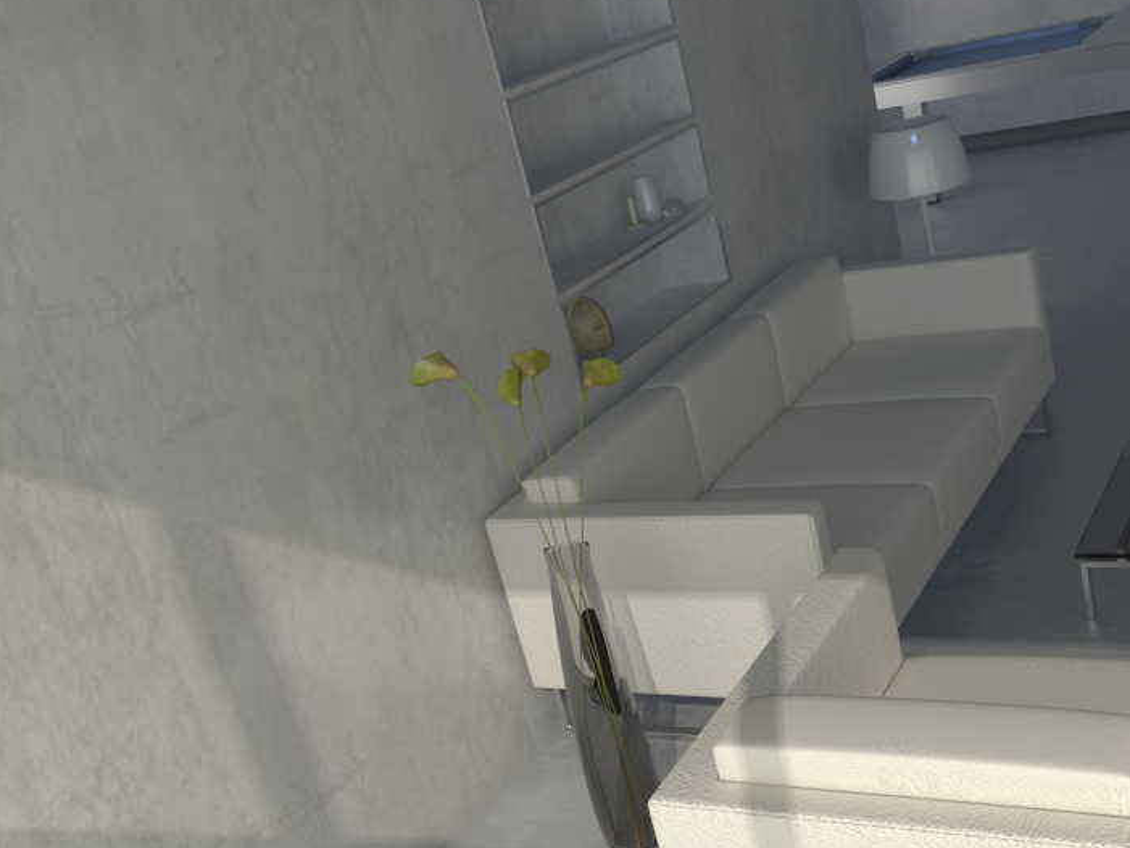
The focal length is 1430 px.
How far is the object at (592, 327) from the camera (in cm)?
384.9
